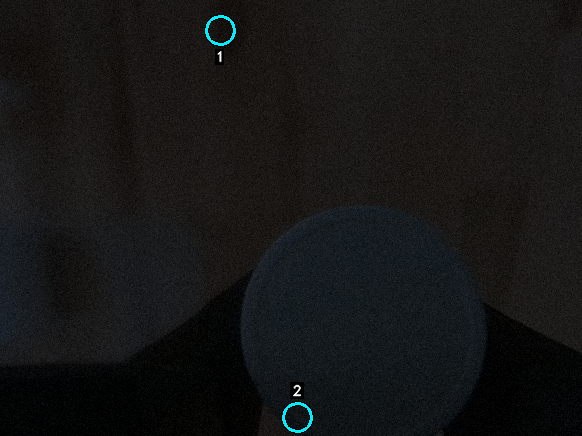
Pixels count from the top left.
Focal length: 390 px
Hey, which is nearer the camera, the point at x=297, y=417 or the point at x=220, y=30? the point at x=297, y=417
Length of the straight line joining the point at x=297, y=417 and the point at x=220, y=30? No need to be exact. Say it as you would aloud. twenty centimetres
